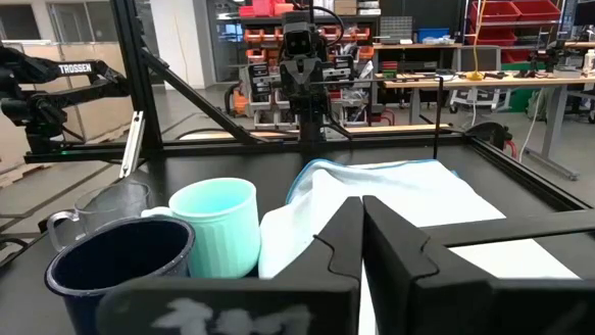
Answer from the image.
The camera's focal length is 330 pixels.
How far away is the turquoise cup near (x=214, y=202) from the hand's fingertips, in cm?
30.6 centimetres
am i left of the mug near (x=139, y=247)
no
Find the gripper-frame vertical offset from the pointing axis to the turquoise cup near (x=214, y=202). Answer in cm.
down: 13.2 centimetres
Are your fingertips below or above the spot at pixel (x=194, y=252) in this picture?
above
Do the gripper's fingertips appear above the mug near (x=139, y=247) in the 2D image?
yes
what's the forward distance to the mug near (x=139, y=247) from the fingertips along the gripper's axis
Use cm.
15.9 centimetres
